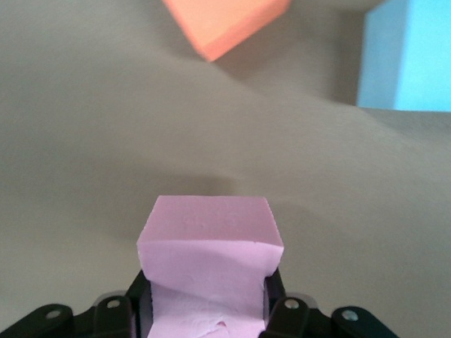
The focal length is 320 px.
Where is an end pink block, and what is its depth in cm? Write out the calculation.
Pixel: (208, 250)
Edge pixels: (147, 278), (264, 278)
Span in pixels = 264 − 147 = 117 px
Real span ≈ 5.1 cm
Depth = focal length × real span / span in pixels = 320 × 5.1 / 117 = 13.9 cm
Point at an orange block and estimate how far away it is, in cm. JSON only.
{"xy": [220, 6], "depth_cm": 15.4}
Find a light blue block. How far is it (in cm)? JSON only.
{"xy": [426, 44], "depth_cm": 15.4}
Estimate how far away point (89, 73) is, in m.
0.223
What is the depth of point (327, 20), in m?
0.208
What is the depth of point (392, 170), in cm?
22.7
